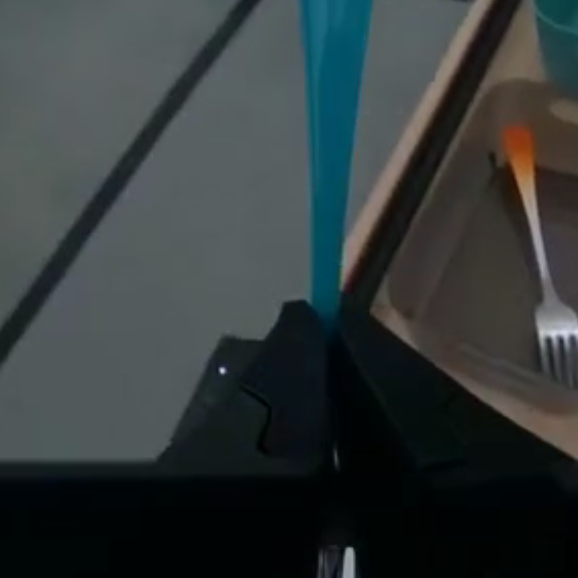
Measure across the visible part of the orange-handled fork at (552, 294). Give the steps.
True size ≈ 18.4 cm
Endpoints: (523, 127), (568, 386)
Size in pixels = sqrt((568 - 523)^2 + (386 - 127)^2) = 263 px
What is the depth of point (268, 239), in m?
1.577
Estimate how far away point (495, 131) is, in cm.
52.8
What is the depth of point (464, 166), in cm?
51.9
